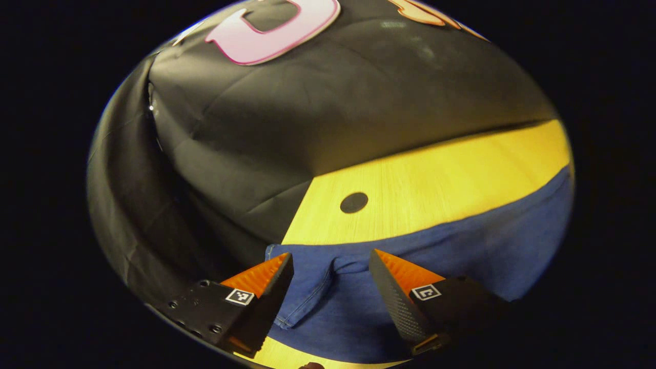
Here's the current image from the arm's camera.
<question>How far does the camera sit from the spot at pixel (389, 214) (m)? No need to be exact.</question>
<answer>Roughly 0.21 metres.</answer>
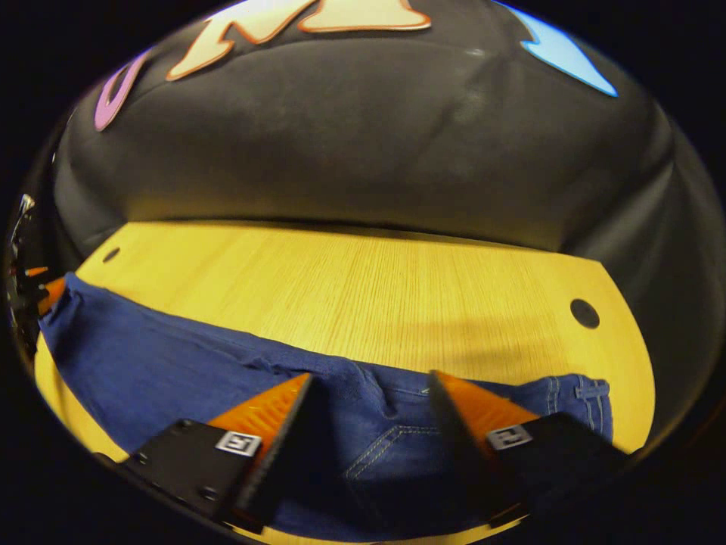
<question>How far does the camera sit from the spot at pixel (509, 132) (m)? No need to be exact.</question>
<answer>Roughly 0.21 metres.</answer>
